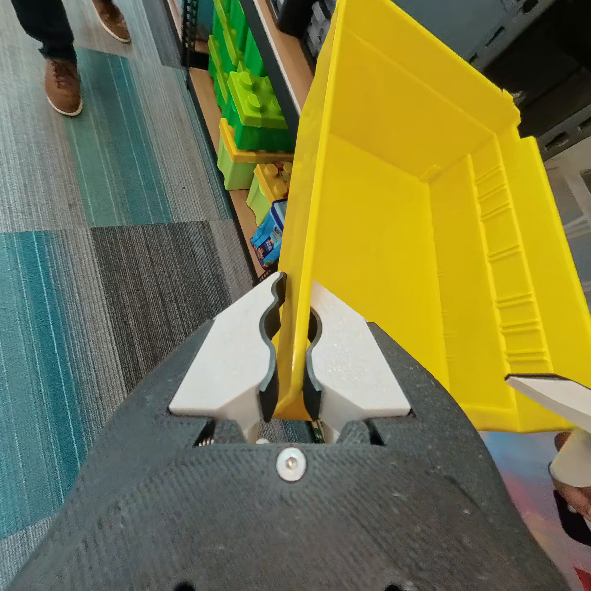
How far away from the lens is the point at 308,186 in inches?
5.38

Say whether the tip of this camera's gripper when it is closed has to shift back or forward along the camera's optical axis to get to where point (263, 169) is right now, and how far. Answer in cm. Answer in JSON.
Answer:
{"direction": "forward", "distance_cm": 85.4}

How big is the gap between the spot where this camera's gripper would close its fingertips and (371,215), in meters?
0.151

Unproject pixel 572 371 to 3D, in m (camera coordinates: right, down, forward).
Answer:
(0.190, 0.052, 0.170)

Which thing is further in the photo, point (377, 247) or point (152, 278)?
point (152, 278)

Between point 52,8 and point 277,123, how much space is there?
2.931 ft

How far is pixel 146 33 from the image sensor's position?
1.329 meters

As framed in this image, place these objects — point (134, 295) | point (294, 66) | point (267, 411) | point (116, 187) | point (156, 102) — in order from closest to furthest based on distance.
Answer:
point (267, 411) < point (294, 66) < point (134, 295) < point (116, 187) < point (156, 102)

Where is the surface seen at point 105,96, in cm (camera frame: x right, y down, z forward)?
(-87.2, -91.6, 114.0)

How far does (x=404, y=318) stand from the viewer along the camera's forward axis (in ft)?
0.790

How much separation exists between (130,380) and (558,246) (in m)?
1.125

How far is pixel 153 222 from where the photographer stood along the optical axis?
108.4cm

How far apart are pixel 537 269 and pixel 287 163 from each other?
1.031m

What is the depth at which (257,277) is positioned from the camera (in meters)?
1.154

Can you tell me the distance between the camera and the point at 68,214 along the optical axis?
3.125 feet

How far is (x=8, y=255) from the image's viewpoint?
843 mm

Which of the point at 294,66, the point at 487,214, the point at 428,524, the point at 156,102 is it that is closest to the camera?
the point at 428,524

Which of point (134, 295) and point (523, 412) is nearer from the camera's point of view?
point (523, 412)

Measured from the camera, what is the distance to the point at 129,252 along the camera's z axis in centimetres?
101.0

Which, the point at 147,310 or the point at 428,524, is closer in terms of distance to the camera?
the point at 428,524

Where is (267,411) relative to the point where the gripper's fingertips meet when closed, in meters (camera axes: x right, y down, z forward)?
(-0.008, 0.048, -0.080)

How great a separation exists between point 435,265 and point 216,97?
1549mm

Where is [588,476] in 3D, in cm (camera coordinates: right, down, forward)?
(16.6, 10.2, 14.0)

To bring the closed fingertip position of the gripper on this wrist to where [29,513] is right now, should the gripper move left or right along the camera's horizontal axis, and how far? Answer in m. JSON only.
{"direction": "left", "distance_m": 0.766}

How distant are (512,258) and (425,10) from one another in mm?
438

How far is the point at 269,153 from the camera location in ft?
3.404

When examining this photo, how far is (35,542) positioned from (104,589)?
117.8cm
